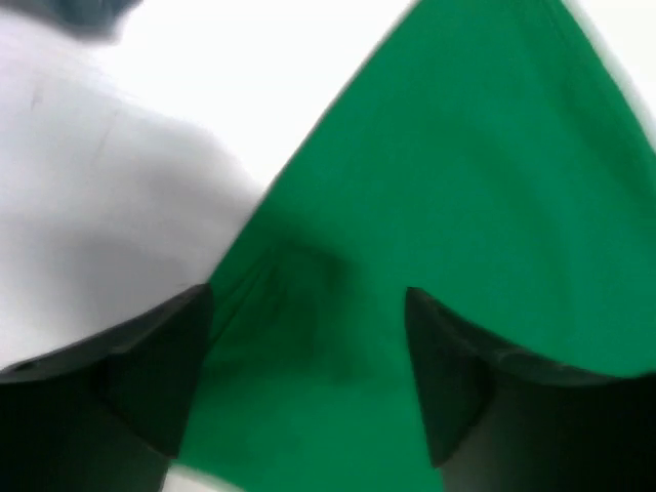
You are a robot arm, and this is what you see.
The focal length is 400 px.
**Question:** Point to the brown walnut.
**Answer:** not in view

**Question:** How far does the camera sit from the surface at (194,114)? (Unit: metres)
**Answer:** 0.158 metres

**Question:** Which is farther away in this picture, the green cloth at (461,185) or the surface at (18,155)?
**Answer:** the green cloth at (461,185)

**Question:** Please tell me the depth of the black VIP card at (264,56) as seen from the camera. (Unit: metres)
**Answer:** not visible

